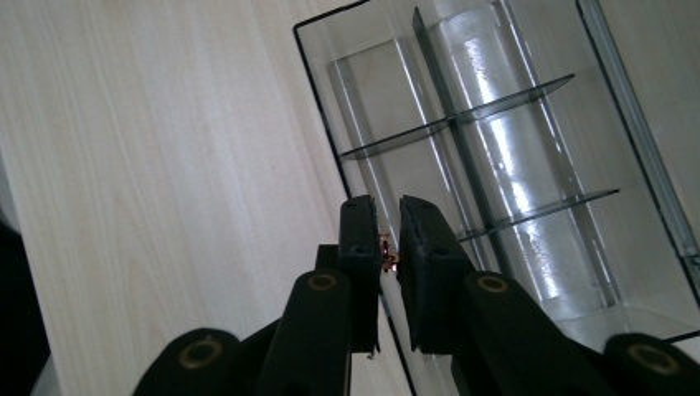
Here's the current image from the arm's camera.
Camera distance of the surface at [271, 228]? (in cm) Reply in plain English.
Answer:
Along the camera's viewing axis, the surface at [271, 228] is 21.1 cm out.
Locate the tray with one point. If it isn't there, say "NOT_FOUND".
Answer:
[527, 165]
